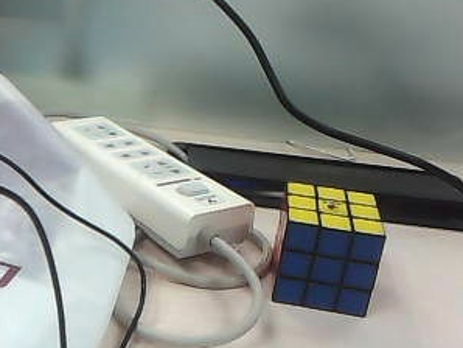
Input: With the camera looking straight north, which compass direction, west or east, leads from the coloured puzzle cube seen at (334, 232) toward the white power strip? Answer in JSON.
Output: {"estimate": "west"}
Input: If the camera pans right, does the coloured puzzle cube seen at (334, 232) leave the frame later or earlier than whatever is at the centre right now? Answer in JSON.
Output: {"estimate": "later"}
